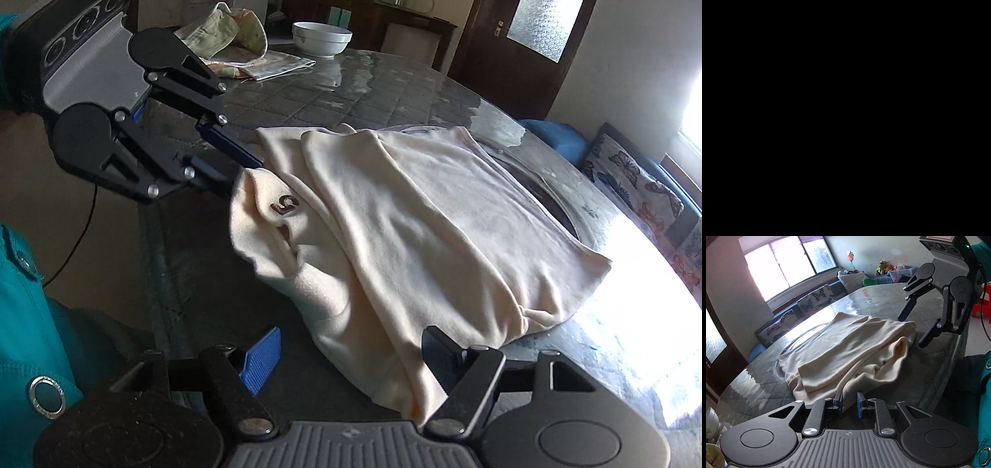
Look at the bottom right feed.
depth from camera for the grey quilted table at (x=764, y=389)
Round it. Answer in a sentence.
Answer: The grey quilted table at (x=764, y=389) sits 31 cm from the camera.
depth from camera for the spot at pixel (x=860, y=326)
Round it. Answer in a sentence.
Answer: The spot at pixel (x=860, y=326) sits 29 cm from the camera.
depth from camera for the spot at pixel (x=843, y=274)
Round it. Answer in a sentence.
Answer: The spot at pixel (x=843, y=274) sits 218 cm from the camera.
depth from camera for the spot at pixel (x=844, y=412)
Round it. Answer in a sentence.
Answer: The spot at pixel (x=844, y=412) sits 17 cm from the camera.
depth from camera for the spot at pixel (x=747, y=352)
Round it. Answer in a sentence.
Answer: The spot at pixel (x=747, y=352) sits 157 cm from the camera.
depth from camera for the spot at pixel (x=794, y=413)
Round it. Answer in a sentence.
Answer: The spot at pixel (x=794, y=413) sits 8 cm from the camera.
